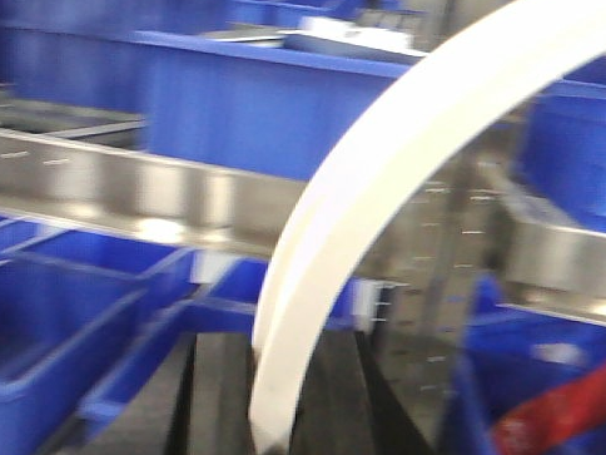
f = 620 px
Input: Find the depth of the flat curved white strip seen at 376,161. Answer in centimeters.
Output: roughly 8.6 cm
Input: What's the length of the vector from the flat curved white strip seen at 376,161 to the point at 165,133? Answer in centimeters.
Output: roughly 72.7 cm
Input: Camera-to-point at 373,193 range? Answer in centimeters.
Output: roughly 8.5 cm
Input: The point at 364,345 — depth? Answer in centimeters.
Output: roughly 11.0 cm
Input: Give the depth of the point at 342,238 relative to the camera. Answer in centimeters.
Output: roughly 8.7 cm
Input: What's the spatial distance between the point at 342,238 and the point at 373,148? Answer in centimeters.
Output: roughly 1.4 cm
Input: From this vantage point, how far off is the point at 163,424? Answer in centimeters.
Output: roughly 8.4 cm
